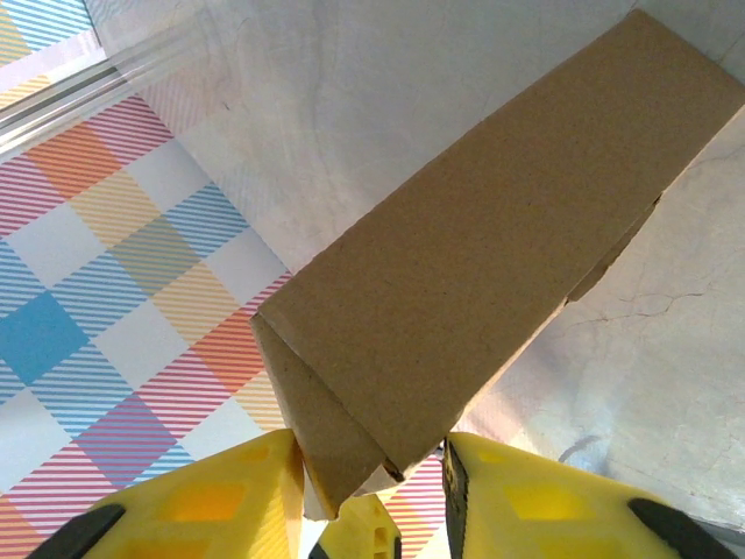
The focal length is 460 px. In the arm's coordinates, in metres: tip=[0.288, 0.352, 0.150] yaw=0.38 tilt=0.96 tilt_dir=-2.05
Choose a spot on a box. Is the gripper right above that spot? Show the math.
Box: at (408, 317)
Spot straight below the gripper: (374, 453)
Gap right in the image ≈ -0.012 m (measured parallel to the ground, though from here the point appears right of the landing spot)
Gap up in the image ≈ 0.017 m
Image right, in the arm's axes = (cos(yaw), sin(yaw)) = (cos(0.38), sin(0.38)) = (0.929, 0.371)
Image up, in the arm's axes = (-sin(yaw), cos(yaw)) = (-0.371, 0.929)
Move = gap right × image right + gap up × image up = -0.012 × (0.929, 0.371) + 0.017 × (-0.371, 0.929) = (-0.017, 0.011) m
Target = tip + move = (0.288, 0.352) + (-0.017, 0.011) = (0.271, 0.363) m
Length of the move = √((-0.017)² + 0.011²) = 0.02025 m
Lined up (within 0.02 m)? 0.02025 ≥ 0.02, so no
